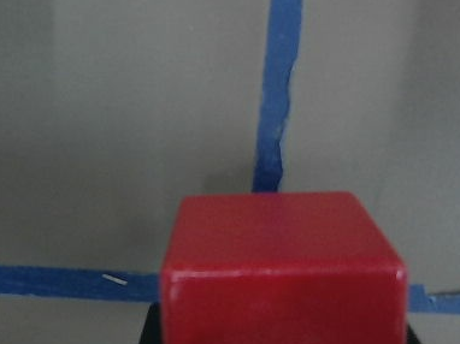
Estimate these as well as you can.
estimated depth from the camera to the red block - 11.4 centimeters
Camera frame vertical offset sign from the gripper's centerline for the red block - Up
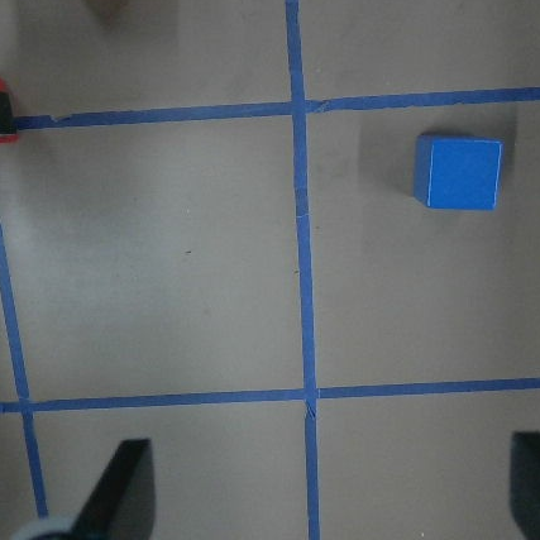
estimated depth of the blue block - 40.8 centimeters
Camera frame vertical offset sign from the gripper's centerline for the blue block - Up
